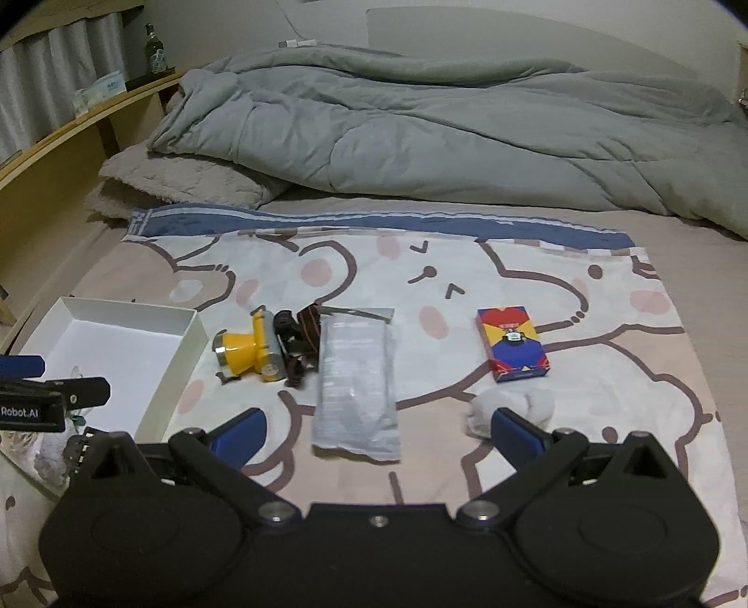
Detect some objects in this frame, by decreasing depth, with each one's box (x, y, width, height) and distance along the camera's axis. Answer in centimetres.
- beige fluffy pillow: [87, 144, 203, 74], 54.6 cm
- gray comforter: [149, 46, 599, 191], 54.4 cm
- white box: [20, 297, 188, 145], 38.8 cm
- yellow headlamp: [212, 308, 74, 74], 33.8 cm
- clear plastic package: [312, 314, 89, 147], 29.8 cm
- white cloth: [468, 380, 87, 59], 27.5 cm

